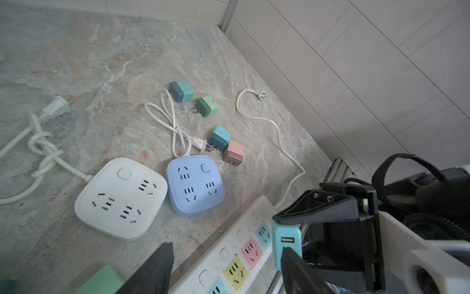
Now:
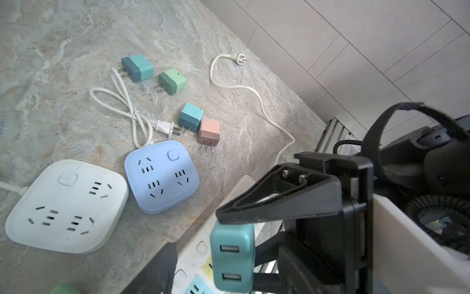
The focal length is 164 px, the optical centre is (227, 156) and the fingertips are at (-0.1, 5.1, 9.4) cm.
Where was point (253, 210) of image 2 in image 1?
[300, 216]
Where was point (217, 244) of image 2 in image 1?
[279, 236]
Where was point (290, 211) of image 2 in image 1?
[325, 217]
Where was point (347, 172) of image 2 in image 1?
[359, 195]
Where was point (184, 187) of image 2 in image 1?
[213, 197]
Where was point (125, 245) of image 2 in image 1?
[158, 240]
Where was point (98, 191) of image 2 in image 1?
[145, 188]
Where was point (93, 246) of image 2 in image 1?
[137, 235]
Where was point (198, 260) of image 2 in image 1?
[221, 264]
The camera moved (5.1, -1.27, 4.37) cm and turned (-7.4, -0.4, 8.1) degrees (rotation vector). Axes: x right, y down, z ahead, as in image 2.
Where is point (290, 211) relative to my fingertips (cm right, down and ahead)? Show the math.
Same point in image 1: (325, 217)
Lens distortion: small
Without the rotation = (325, 217) rotated by (7.4, 0.4, -8.1) degrees = (329, 180)
Parallax in x = 329 − 290 = 39 px
Pixels from centre = 329 − 227 = 102 px
Depth = (focal length × move right − pixels from centre × move ahead) / parallax = (164 × 5.1 − 102 × 4.37) / 39 = (836.4 − 445.74) / 39 = 390.66 / 39 = 10.0 cm
Right of the camera ≈ 3.9 cm
Down from the camera ≈ 3.2 cm
From the fingertips = (right, down, depth) − fingertips = (3.9, 3.2, 10.0) − (-0.1, 5.1, 9.4) = (4.0, -1.9, 0.6) cm
Would the fingertips close on that exact spot? maybe
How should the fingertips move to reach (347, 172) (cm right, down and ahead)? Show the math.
Same point in image 1: (359, 195)
Lens distortion: small
Without the rotation = (359, 195) rotated by (7.4, 0.4, -8.1) degrees = (362, 155)
Parallax in y = 155 − 172 = -17 px
Pixels from centre = 155 − 156 = -1 px
Depth = (focal length × move down − pixels from centre × move ahead) / parallax = (164 × (-1.27) − (-1) × 4.37) / (-17) = (-208.28 − (-4.37)) / (-17) = -203.91 / (-17) = 12.0 cm
Right of the camera = (x − centre x) × depth / focal length = (347 − 227) × 12.0 / 164 = 8.8 cm
Down from the camera = (y − centre y) × depth / focal length = (172 − 156) × 12.0 / 164 = 1.2 cm
From the fingertips = (right, down, depth) − fingertips = (8.8, 1.2, 12.0) − (-0.1, 5.1, 9.4) = (8.9, -3.9, 2.6) cm
Would the fingertips close on that exact spot? no
